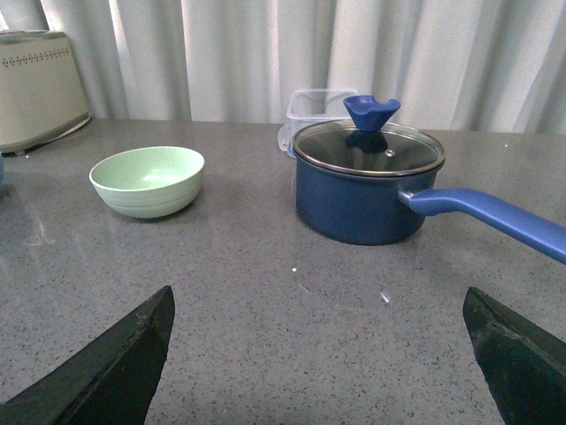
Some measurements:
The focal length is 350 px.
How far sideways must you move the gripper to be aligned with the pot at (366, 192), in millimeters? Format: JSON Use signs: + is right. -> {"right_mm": 74}
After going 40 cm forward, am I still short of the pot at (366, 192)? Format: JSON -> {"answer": false}
